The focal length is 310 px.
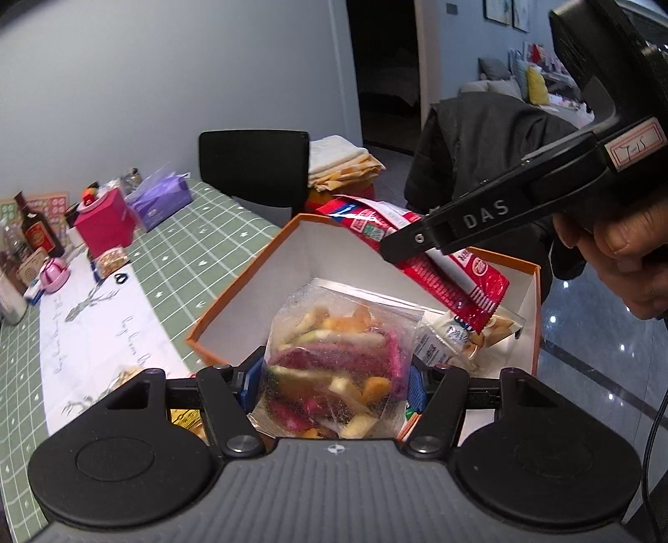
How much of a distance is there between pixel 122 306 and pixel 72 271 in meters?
0.330

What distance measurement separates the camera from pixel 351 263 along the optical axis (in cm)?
41.1

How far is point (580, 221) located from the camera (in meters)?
0.114

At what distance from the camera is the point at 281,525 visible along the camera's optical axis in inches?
1.47

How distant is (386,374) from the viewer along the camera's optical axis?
0.118m

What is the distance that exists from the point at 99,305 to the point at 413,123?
3.200 meters

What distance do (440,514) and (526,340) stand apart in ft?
0.890

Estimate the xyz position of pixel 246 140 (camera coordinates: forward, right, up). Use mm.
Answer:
(706, -222, 347)

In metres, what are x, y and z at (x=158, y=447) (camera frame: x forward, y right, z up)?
(0.051, -0.037, -0.036)

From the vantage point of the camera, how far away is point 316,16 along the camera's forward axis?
0.945 metres

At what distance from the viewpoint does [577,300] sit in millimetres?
1218

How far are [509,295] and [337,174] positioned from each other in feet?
2.529

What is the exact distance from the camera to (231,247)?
557mm

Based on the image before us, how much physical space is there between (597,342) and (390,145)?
2.267 m

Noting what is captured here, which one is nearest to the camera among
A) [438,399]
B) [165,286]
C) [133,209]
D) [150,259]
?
[438,399]

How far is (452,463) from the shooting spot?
2.07 inches

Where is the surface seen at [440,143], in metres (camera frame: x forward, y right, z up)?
(0.703, 0.267, 0.340)

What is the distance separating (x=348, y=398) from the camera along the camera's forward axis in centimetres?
11.2

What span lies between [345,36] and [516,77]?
249.6cm

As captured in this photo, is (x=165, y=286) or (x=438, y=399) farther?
(x=165, y=286)

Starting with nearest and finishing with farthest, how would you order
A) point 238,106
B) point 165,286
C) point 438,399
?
point 438,399 < point 165,286 < point 238,106

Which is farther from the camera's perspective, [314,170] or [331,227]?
[314,170]

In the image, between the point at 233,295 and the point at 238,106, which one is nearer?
the point at 233,295
